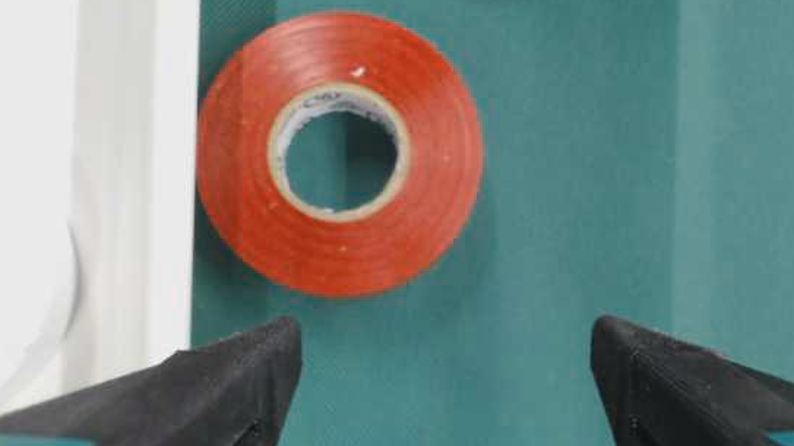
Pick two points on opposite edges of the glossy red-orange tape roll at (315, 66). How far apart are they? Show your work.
Real size ≈ 7.4 cm
Opposite edges: (340, 12), (340, 296)
Apparent size = 296 - 12 = 284 px
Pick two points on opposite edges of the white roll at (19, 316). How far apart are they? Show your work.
Real size ≈ 4.8 cm
Opposite edges: (19, 206), (19, 391)
Apparent size = 391 - 206 = 185 px
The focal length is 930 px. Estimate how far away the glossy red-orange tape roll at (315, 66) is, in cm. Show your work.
Distance = focal length · real size / apparent size = 930 · 7.4 / 284 = 24.2 cm
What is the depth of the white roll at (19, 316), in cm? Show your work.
Distance = focal length · real size / apparent size = 930 · 4.8 / 185 = 24.1 cm
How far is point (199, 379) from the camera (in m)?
0.12
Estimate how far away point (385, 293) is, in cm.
25.6
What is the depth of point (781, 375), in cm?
26.0
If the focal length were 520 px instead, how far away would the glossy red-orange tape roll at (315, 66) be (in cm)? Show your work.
Distance = focal length · real size / apparent size = 520 · 7.4 / 284 = 13.5 cm
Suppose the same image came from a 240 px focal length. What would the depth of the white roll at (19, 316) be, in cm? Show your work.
Distance = focal length · real size / apparent size = 240 · 4.8 / 185 = 6.2 cm
